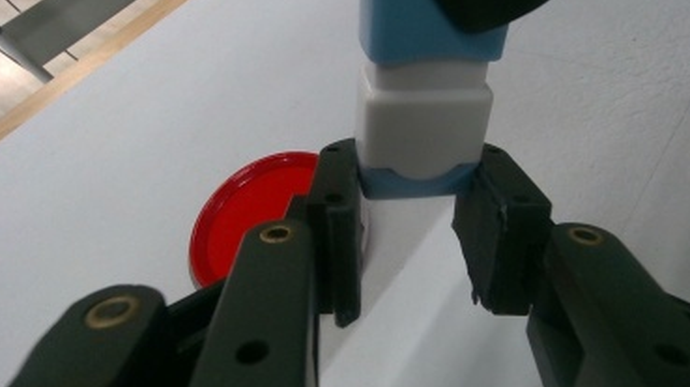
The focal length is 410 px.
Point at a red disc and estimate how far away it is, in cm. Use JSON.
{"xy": [245, 208], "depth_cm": 18.3}
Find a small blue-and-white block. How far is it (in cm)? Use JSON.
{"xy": [425, 109], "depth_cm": 9.0}
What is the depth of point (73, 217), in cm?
23.1
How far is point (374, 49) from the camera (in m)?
0.083
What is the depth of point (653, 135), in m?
0.167
